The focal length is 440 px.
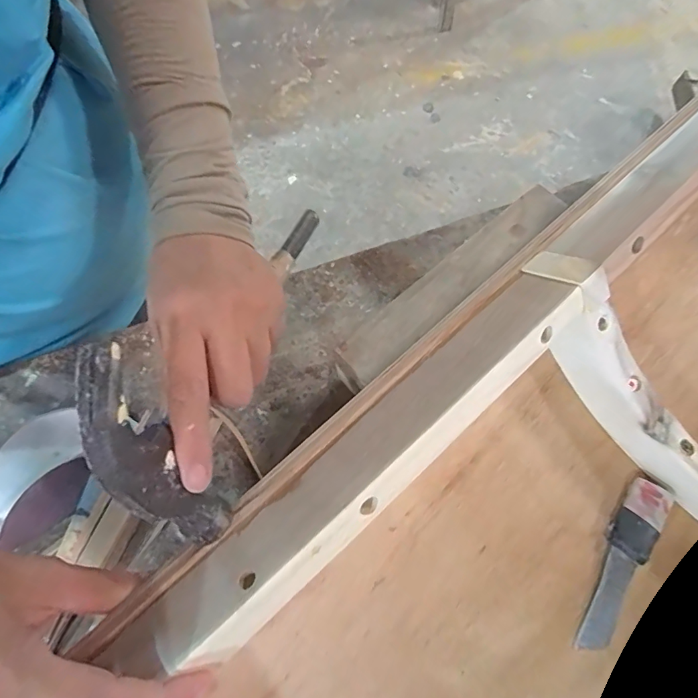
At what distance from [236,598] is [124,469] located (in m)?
0.08

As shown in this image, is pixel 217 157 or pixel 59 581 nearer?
pixel 59 581

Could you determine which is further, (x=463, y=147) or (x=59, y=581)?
(x=463, y=147)

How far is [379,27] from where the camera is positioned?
1.82 metres

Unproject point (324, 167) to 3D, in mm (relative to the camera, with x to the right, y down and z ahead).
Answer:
(-85, -632, 1526)

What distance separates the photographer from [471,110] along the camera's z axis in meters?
1.61

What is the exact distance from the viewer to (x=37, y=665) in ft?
0.55

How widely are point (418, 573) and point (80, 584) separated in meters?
0.19

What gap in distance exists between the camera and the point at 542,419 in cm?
30.1

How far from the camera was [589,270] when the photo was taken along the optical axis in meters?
0.24

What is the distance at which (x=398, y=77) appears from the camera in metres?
1.70

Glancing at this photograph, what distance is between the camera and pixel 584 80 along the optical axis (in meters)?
1.68

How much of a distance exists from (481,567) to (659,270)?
0.841 ft

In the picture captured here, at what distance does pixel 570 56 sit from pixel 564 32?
104mm

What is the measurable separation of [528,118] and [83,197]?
1.72 metres

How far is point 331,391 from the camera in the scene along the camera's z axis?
1.157ft

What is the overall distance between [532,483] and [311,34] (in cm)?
205.4

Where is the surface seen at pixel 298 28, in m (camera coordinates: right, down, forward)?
(-0.209, -1.327, 1.810)

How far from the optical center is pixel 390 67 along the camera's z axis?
67.63 inches

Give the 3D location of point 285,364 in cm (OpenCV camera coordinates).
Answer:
(-5.3, 1.3, 36.4)

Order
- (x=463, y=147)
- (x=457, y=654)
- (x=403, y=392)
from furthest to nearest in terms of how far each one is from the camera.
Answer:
(x=463, y=147) → (x=457, y=654) → (x=403, y=392)

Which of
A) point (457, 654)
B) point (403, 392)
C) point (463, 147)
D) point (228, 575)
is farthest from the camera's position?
point (463, 147)

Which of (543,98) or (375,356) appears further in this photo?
(543,98)
